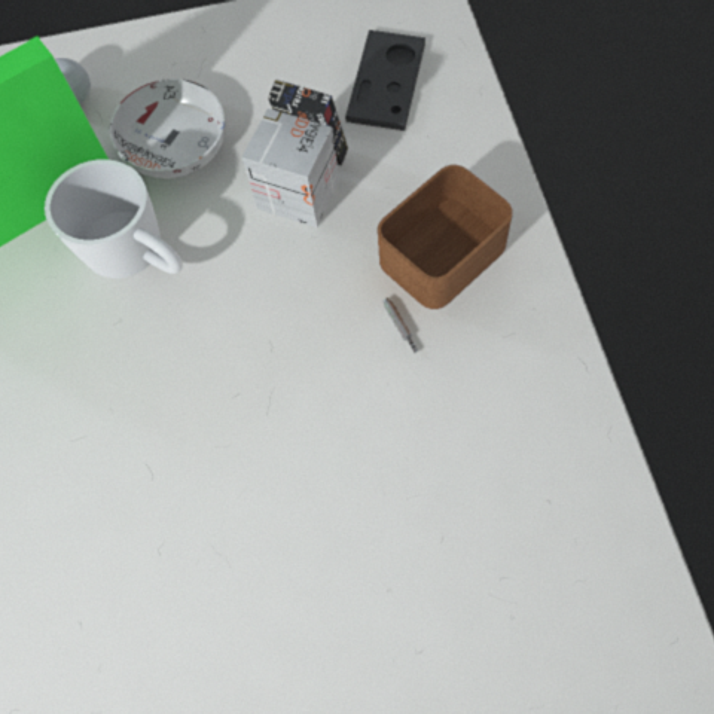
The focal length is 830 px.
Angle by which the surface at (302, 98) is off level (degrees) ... 13
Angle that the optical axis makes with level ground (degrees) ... 66
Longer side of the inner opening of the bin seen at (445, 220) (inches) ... 3.4
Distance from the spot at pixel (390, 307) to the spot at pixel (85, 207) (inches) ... 10.1
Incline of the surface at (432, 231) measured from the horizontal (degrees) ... 0
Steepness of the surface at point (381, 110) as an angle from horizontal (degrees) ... 0
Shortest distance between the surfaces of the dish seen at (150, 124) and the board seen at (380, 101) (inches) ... 4.0
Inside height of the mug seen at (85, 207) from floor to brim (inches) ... 2.2
